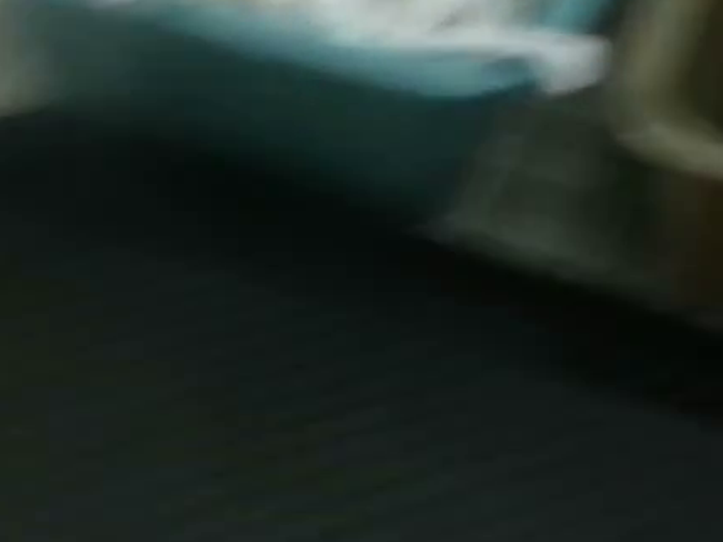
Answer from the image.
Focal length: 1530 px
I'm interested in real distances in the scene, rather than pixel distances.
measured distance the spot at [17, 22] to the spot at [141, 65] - 0.04 m
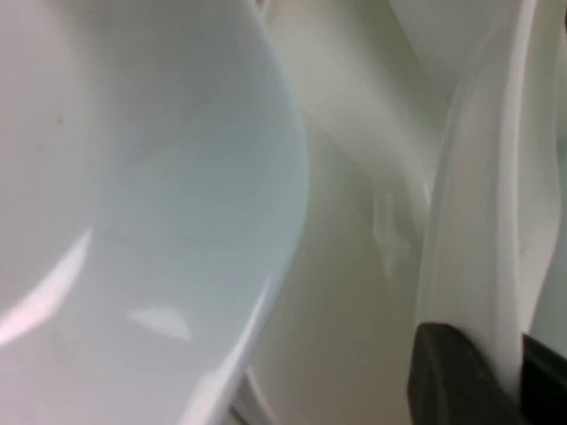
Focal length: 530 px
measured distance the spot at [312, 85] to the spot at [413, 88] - 0.11 m
